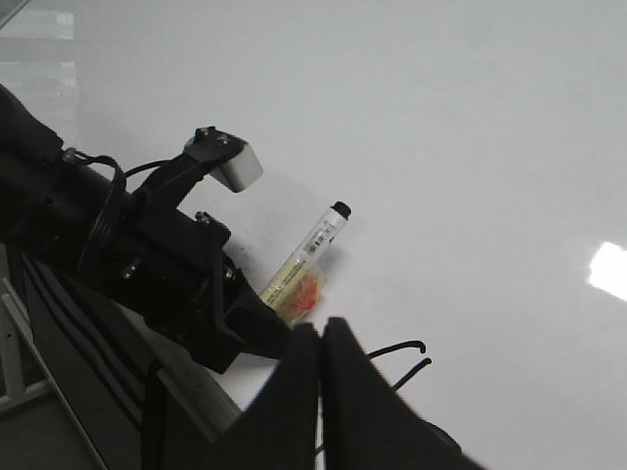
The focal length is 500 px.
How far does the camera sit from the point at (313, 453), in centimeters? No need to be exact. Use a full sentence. The distance from the camera to the point at (313, 453) is 7 cm.
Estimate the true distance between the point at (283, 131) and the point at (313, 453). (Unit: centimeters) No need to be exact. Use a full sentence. distance from the point at (283, 131) to the point at (313, 453) is roughly 41 cm
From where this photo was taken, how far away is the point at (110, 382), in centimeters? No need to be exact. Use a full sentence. The distance from the camera to the point at (110, 382) is 64 cm.
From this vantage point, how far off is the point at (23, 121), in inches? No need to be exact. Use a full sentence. In camera coordinates, the point at (23, 121) has a depth of 9 in.
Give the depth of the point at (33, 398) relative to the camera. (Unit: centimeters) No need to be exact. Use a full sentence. From the lens, the point at (33, 398) is about 133 cm away.
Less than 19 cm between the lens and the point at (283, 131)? nope
